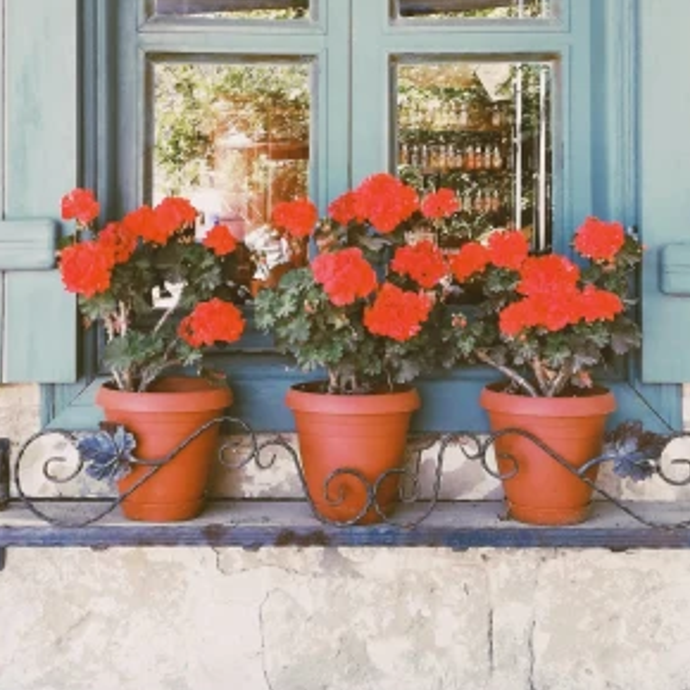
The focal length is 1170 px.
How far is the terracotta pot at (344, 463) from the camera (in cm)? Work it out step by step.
Edge pixels: (350, 393), (350, 524)
Actual span: about 22.4 cm
Span in pixels = 524 - 393 = 131 px
Distance from the camera = focal length * actual span / span in pixels = 1170 * 22.4 / 131 = 200.1 cm
